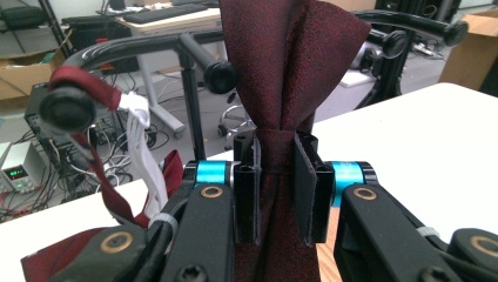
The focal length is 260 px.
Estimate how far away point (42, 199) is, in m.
1.140
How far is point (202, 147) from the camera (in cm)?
16.9
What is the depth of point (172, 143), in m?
1.468
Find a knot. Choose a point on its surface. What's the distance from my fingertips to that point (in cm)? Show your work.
Where the fingertips would meet: at (270, 157), depth ≈ 11.4 cm
Knot: at (275, 139), depth ≈ 8.8 cm
Forward = object depth - fingertip depth = 8.8 - 11.4 = -2.6 cm
Right of the fingertips ≈ -0.1 cm
Down from the fingertips ≈ -0.8 cm
Total distance = sqrt(forward^2 + right^2 + down^2) = sqrt((-2.6)^2 + (-0.1)^2 + (-0.8)^2) = 2.7 cm
